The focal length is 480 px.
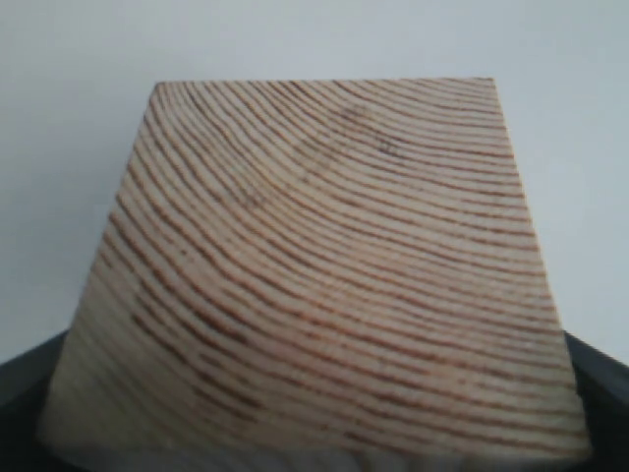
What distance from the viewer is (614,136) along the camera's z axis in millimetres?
253

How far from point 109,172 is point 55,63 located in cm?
8.2

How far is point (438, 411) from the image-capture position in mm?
56

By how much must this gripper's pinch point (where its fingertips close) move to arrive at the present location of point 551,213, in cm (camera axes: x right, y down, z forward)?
(11.6, -3.5, 12.1)

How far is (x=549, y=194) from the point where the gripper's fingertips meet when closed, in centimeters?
17.7

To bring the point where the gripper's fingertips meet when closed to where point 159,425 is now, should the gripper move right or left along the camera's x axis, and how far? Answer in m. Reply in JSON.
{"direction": "left", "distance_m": 0.019}

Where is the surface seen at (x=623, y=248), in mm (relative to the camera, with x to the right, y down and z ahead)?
(149, 15, 234)

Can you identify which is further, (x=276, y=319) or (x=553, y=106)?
(x=553, y=106)

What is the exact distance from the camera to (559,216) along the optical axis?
241 millimetres

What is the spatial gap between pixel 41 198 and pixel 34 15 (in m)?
0.123

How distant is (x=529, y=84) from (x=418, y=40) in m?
0.065

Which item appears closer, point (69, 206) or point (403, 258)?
point (403, 258)

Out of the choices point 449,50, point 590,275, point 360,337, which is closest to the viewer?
point 360,337

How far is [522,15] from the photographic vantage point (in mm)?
279

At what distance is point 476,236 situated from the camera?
0.233ft

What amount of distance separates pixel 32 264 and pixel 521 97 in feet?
0.883

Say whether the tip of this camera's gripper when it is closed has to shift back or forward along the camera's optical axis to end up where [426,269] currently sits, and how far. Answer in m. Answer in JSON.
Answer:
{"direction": "back", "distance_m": 0.053}

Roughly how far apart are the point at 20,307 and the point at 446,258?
24.0 centimetres

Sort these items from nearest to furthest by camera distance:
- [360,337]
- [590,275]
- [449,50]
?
[360,337] < [590,275] < [449,50]

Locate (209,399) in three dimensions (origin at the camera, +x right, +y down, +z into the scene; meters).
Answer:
(-0.012, 0.021, 0.057)

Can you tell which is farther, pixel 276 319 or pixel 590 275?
pixel 590 275

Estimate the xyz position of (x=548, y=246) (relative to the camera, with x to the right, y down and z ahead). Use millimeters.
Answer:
(114, 15, 237)

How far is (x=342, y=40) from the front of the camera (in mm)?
280

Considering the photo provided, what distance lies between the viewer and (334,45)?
27.9 cm

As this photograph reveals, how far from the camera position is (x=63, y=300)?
0.240m

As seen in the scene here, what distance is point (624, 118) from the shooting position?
0.839ft

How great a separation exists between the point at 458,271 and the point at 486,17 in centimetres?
25.7
